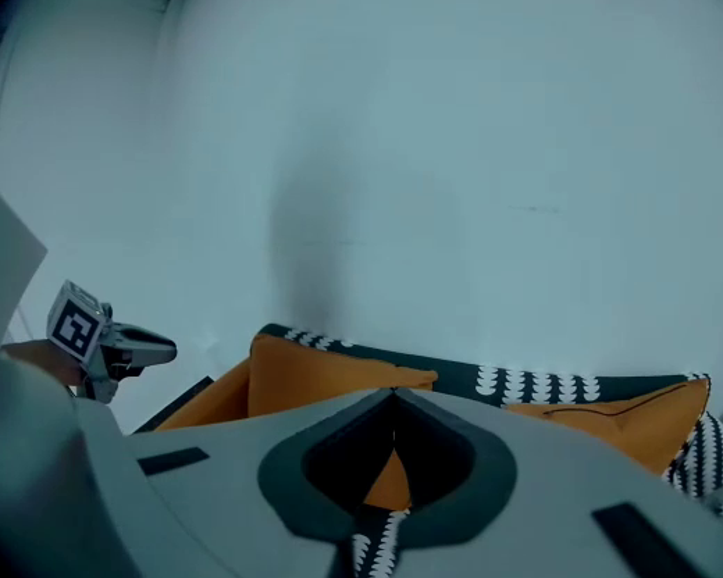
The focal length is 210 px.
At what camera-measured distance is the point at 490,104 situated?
246 mm

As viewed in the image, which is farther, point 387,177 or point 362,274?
point 362,274

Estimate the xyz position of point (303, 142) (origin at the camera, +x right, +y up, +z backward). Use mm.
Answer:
(-145, 341, -433)

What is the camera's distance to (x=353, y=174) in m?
0.412

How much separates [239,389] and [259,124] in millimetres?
812

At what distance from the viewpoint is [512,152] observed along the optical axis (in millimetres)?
263

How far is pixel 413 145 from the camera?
0.337m

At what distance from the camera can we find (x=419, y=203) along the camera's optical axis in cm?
37.7

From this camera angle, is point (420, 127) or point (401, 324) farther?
point (401, 324)

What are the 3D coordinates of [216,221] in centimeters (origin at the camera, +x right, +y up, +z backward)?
(-52.9, 23.6, -67.9)

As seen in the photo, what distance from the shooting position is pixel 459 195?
1.103 feet

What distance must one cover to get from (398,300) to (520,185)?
348 mm

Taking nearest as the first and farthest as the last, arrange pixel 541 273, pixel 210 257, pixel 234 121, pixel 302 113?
pixel 541 273, pixel 302 113, pixel 234 121, pixel 210 257

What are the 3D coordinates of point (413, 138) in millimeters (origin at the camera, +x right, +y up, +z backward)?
(89, 284, -332)

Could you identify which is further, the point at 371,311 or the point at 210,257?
the point at 210,257

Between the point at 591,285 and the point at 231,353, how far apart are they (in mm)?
1387

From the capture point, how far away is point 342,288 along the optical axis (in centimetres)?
53.9

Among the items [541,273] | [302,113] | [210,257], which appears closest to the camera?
[541,273]

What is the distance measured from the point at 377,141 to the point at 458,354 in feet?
1.677

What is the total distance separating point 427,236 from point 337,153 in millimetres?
267

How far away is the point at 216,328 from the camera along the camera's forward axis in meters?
0.979

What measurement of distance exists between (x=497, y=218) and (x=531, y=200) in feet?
0.238

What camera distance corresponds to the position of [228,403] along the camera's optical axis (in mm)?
606
